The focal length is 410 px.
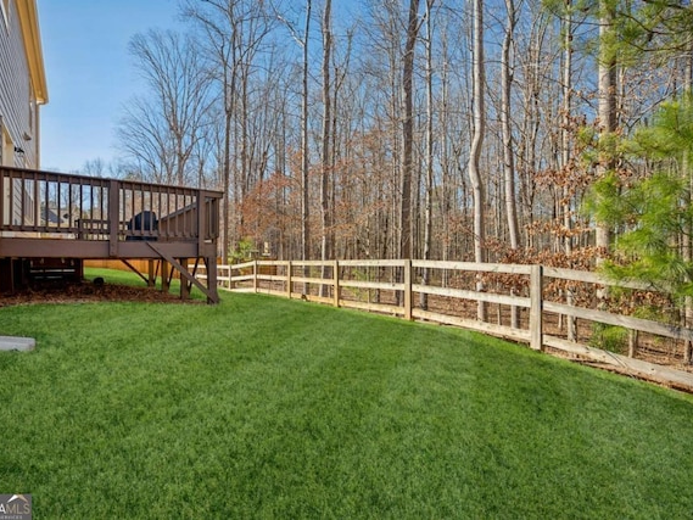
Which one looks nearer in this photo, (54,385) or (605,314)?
(54,385)

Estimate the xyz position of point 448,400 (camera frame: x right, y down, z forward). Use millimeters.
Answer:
(730, 1001, 2936)

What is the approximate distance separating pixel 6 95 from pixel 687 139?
979cm

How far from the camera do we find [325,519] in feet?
5.65

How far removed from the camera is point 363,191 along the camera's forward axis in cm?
1566

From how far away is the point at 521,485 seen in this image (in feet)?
6.65

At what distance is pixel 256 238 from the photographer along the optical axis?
17330 millimetres

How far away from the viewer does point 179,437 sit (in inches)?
85.4

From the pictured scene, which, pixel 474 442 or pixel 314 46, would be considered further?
pixel 314 46

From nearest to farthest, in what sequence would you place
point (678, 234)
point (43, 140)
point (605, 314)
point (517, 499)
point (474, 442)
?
point (517, 499)
point (474, 442)
point (678, 234)
point (605, 314)
point (43, 140)

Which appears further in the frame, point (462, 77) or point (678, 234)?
point (462, 77)

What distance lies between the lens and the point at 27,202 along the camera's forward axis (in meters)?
9.89

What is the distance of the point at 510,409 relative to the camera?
285 cm

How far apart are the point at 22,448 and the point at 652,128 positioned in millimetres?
4356

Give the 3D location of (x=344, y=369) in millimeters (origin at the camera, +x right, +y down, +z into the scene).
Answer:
(-21, 923, 3455)

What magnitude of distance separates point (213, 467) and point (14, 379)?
1.62 meters

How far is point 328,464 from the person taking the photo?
2.07m

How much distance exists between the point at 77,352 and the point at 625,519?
3669mm

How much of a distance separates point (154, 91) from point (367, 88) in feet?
38.1

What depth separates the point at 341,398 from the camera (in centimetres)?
284

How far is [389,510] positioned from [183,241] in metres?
5.27

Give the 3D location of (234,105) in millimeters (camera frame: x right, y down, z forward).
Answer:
(-4371, -6030, 15943)

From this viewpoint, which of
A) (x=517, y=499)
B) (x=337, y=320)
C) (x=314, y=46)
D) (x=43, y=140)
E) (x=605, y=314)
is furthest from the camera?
(x=43, y=140)
